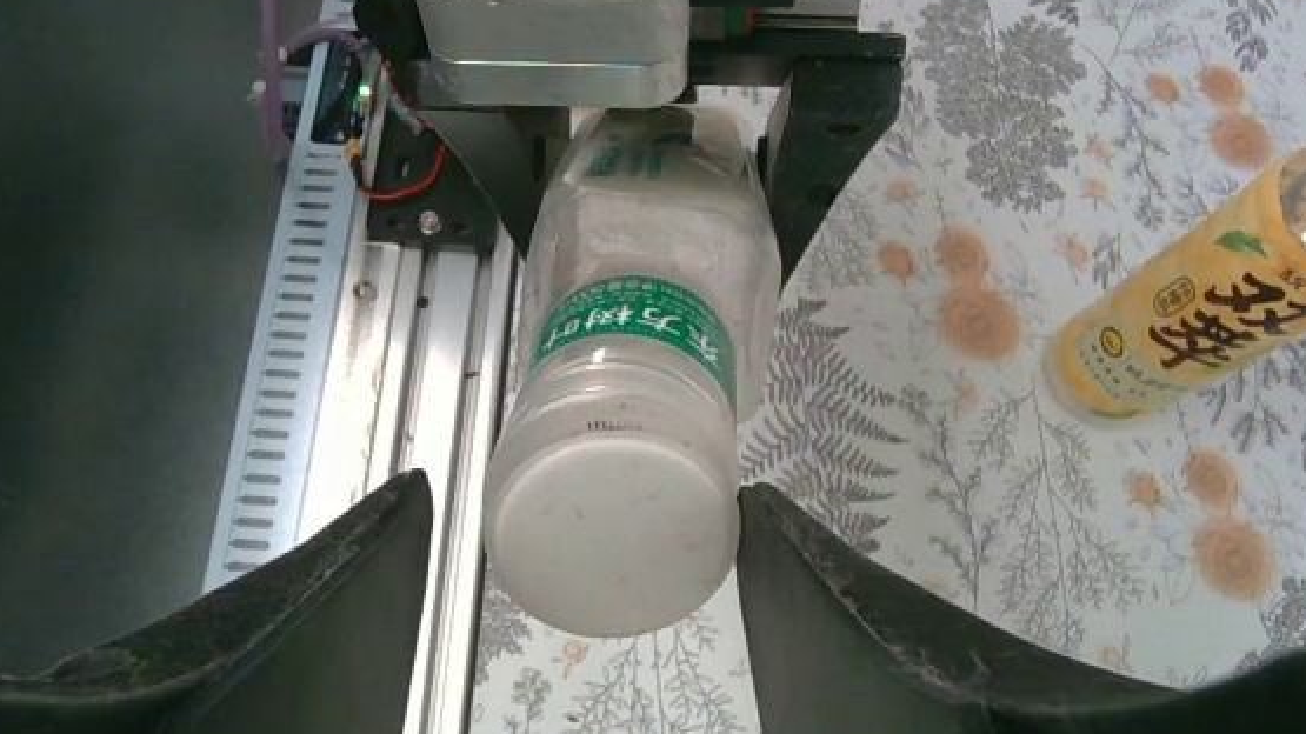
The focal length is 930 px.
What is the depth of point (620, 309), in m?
0.169
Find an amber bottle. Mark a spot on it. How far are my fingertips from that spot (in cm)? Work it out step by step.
Where the fingertips would meet: at (579, 499), depth: about 14.9 cm
Amber bottle: at (1198, 314), depth: about 38.5 cm
Ahead = object depth - fingertip depth = 38.5 - 14.9 = 23.6 cm
Right of the fingertips: about 25.7 cm
Down from the fingertips: about -4.7 cm
Total distance = sqrt(ahead^2 + right^2 + down^2) = sqrt(23.6^2 + 25.7^2 + (-4.7)^2) = 35.2 cm
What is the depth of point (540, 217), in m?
0.225
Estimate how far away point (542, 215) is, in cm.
22.3
